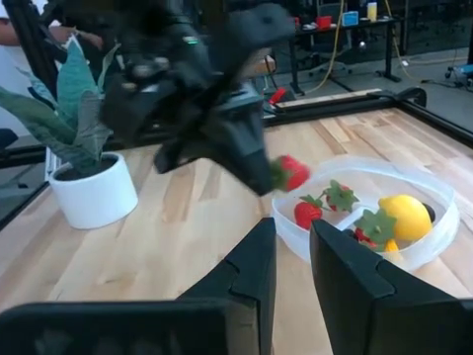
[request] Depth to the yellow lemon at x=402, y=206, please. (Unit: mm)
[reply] 319 mm
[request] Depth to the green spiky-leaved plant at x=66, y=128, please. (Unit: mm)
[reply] 394 mm
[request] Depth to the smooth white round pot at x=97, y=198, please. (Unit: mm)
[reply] 422 mm
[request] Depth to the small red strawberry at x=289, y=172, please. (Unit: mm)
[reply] 268 mm
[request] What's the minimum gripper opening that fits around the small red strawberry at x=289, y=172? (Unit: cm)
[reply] 3.3 cm
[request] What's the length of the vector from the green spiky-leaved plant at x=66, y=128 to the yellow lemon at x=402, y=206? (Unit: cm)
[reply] 40.1 cm
